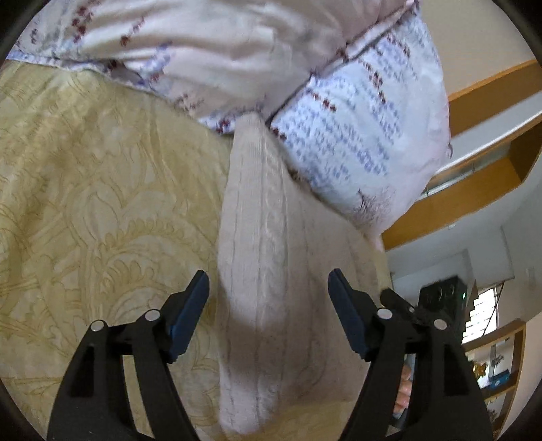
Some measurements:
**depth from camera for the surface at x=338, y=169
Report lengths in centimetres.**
25.4 centimetres

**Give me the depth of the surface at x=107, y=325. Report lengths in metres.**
0.062 metres

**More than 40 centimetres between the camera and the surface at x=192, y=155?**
No

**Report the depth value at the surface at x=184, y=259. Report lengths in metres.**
0.129 metres

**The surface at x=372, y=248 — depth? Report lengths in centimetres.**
47.0 centimetres

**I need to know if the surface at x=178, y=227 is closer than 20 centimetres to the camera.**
Yes

